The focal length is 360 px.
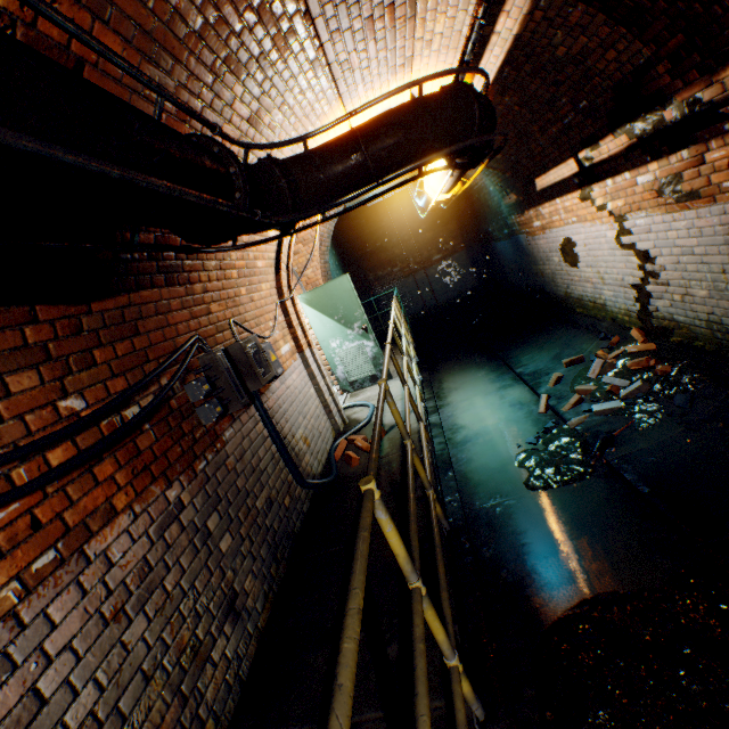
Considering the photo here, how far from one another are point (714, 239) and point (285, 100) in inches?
165

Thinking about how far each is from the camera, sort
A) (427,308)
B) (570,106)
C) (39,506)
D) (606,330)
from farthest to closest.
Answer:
(427,308) → (606,330) → (570,106) → (39,506)

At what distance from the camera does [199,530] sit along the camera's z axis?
238 centimetres

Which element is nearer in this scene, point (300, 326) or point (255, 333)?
point (255, 333)

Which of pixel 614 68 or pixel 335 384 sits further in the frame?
pixel 335 384

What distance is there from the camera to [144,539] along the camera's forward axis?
1987mm

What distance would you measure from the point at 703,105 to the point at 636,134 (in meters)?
0.82

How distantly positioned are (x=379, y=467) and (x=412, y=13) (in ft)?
13.8

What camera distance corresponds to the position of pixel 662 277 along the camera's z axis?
423 cm

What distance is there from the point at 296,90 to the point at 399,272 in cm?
987

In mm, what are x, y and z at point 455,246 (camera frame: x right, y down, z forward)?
(3146, -4096, 12664)

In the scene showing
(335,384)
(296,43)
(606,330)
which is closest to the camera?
(296,43)

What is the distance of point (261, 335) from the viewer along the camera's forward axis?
4.22m

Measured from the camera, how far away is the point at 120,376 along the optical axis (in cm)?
215

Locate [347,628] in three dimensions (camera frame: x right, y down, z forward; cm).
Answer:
(-4, 64, 88)

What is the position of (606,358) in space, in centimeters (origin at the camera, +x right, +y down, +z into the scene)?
(359, -9, 541)

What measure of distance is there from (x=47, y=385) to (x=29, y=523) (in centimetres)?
61

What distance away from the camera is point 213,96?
258cm

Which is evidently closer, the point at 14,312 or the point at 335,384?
the point at 14,312

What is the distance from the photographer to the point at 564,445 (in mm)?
4617

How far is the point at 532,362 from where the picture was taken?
709 cm

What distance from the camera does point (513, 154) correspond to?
6156mm

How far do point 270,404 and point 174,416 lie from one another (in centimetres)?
143
